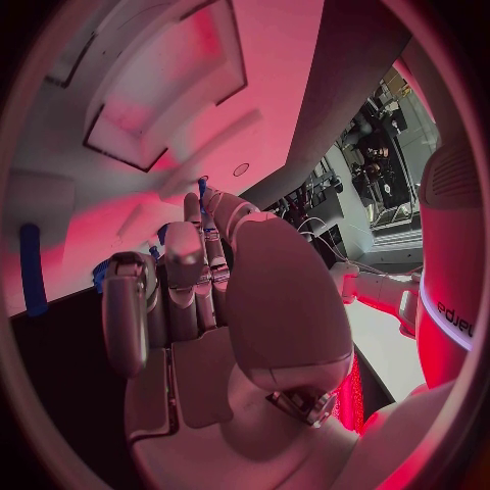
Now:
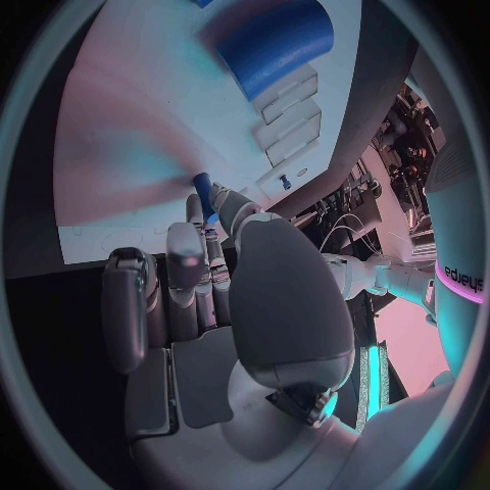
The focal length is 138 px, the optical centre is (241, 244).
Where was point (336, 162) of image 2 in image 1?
[296, 158]
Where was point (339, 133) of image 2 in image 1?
[303, 107]
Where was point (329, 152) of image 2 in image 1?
[286, 139]
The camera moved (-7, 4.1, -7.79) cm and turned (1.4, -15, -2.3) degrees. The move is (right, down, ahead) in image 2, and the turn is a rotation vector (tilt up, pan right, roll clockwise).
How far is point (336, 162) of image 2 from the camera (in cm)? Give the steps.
Match in image 1: (296, 158)
Lens distortion: too large to triangulate
Estimated depth ≈ 28.8 cm
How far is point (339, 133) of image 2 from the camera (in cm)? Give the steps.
Match in image 1: (303, 107)
Lens distortion: too large to triangulate
Estimated depth ≈ 17.1 cm
